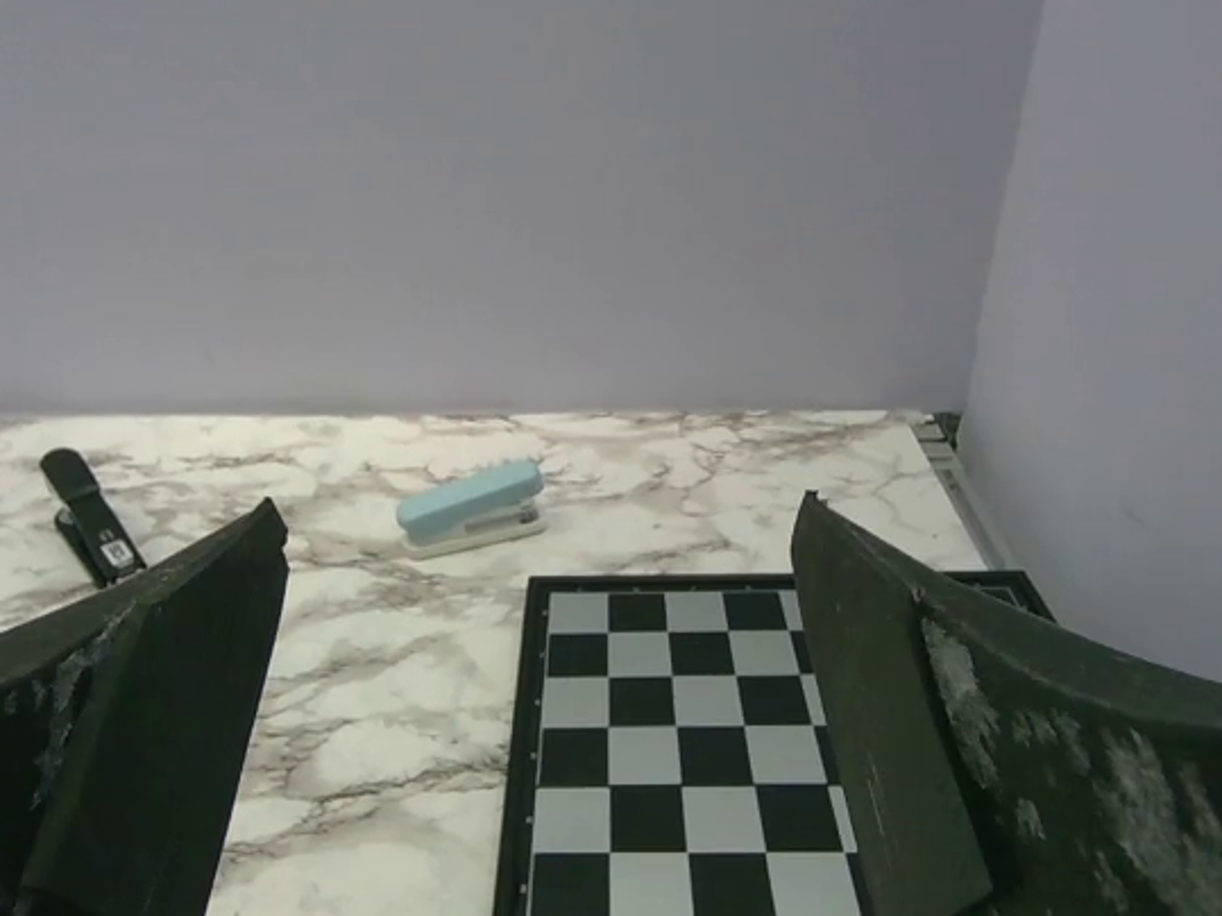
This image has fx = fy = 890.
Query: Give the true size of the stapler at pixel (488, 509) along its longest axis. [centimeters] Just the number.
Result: 10
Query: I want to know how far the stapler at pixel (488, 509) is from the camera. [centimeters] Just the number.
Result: 63
